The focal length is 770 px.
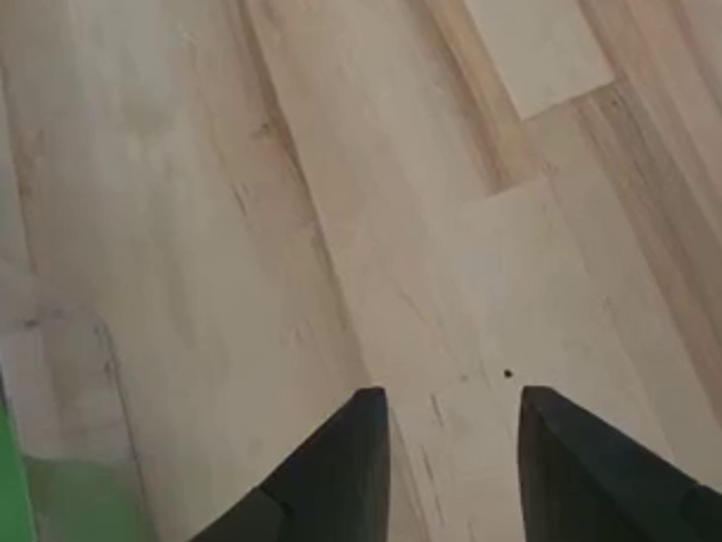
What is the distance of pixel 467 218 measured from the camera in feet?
1.01

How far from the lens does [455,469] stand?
279 mm

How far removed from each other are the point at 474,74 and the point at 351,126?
5.7cm

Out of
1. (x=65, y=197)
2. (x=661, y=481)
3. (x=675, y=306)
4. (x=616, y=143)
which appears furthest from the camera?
(x=65, y=197)

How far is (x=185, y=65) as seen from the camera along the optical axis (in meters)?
0.38

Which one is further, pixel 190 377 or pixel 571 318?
pixel 190 377

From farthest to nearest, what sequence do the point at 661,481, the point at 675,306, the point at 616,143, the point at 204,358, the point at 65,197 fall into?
the point at 65,197 → the point at 204,358 → the point at 616,143 → the point at 675,306 → the point at 661,481

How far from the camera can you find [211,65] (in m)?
0.37

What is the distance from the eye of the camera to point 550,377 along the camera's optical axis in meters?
0.28

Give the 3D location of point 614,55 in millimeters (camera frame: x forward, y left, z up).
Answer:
(311, -103, 88)

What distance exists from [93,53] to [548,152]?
0.777ft

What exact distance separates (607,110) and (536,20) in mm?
53

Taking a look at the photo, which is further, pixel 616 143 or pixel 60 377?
pixel 60 377

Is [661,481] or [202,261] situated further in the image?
[202,261]

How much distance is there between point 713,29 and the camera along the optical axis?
0.992ft

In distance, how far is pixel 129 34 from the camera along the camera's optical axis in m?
0.39

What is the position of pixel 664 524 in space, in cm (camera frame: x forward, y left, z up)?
(6.5, -2.6, -2.2)

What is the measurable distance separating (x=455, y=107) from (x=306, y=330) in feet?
0.37

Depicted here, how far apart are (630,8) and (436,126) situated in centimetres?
9.3

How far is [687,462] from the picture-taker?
0.26 metres

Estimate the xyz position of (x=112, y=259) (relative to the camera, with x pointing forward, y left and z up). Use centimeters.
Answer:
(35.3, 11.3, 0.5)

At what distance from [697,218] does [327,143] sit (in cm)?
15.5

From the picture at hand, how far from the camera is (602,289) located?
0.931 feet
